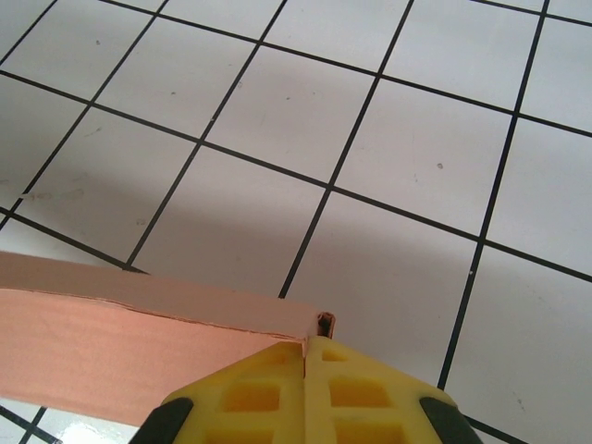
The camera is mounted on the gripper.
(1) I want to know how far point x=187, y=194 is from the camera. Round it. Answer in a sentence.
Solution: In this image, the depth of point x=187, y=194 is roughly 25 centimetres.
(2) I want to know how far point x=190, y=212 is from the camera. Round it. Answer in a sentence.
Solution: In this image, the depth of point x=190, y=212 is roughly 24 centimetres.
(3) I want to know how far point x=229, y=170 is from the camera. Round it. Answer in a sentence.
Solution: In this image, the depth of point x=229, y=170 is roughly 25 centimetres.
(4) I want to know how far point x=413, y=132 is from the camera. Round it. Answer in a sentence.
Solution: In this image, the depth of point x=413, y=132 is roughly 25 centimetres.
(5) I want to know how far point x=502, y=239 is from the camera. Round it. Answer in a sentence.
Solution: In this image, the depth of point x=502, y=239 is roughly 22 centimetres.
(6) I want to know how far point x=546, y=47 is from the camera. Round it. Answer in a sentence.
Solution: In this image, the depth of point x=546, y=47 is roughly 27 centimetres.
